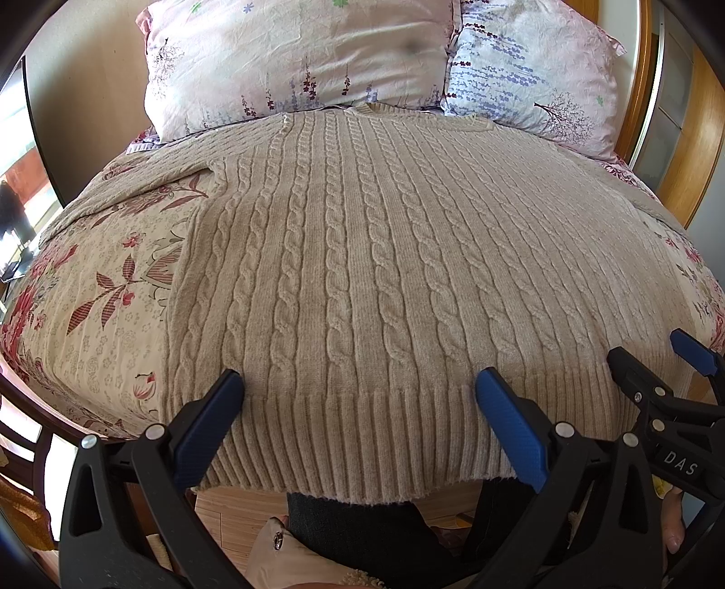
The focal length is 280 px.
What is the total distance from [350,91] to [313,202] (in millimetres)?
302

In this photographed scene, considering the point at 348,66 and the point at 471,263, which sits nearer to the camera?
the point at 471,263

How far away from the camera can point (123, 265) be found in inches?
6.53

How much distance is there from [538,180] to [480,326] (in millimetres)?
217

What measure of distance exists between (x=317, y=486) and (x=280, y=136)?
341 mm

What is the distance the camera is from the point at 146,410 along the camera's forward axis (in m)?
0.104

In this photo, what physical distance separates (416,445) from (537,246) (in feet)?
0.490

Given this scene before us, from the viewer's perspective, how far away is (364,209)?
0.598 feet

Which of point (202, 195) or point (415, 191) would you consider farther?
point (202, 195)

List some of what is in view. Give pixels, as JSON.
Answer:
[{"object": "beige cable-knit sweater", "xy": [362, 271]}, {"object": "floral cover", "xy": [104, 290]}]

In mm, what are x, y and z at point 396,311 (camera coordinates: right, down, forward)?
(17, 7, 130)

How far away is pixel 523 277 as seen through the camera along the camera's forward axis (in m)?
0.142

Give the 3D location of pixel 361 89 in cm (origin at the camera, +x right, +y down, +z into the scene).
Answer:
(0.0, -32.1, 35.0)

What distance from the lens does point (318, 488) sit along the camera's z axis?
94 millimetres

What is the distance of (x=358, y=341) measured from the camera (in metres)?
0.121

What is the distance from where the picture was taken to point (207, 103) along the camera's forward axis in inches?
12.29

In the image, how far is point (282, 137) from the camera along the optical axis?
0.922 ft
